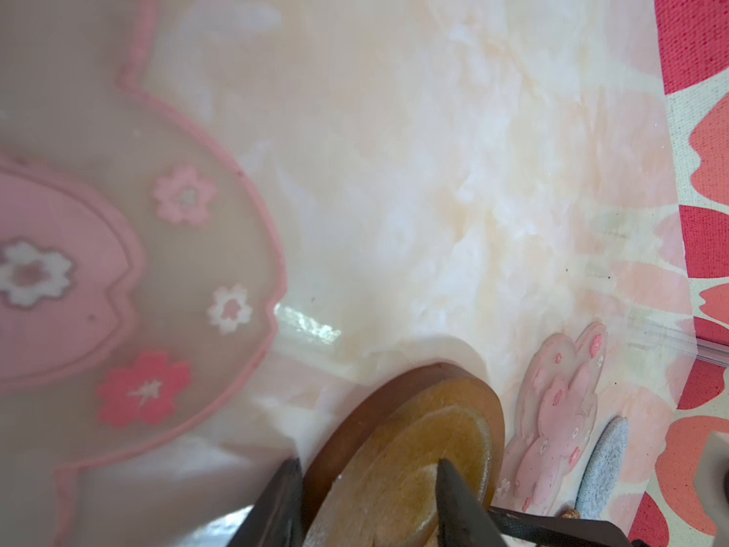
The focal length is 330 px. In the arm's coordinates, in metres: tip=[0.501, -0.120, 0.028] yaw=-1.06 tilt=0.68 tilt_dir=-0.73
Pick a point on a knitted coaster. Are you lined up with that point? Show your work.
Knitted coaster: at (605, 463)
Where the gripper would land if lowered vertically: (358, 469)
Gap right in the picture ≈ 0.297 m
Gap up in the picture ≈ -0.162 m
Picture right, in the arm's axes = (cos(yaw), sin(yaw)) = (cos(-1.06), sin(-1.06)) = (0.489, -0.872)
Picture up, in the arm's axes = (-sin(yaw), cos(yaw)) = (0.872, 0.489)
Move = gap right * picture right + gap up * picture up = 0.297 * (0.489, -0.872) + (-0.162) * (0.872, 0.489) = (0.004, -0.338) m
Goal = tip + move = (0.501, -0.120) + (0.004, -0.338) = (0.505, -0.458) m
Length of the move = sqrt(0.004^2 + (-0.338)^2) = 0.338 m
Lined up (within 0.02 m)? 0.338 >= 0.02, so no
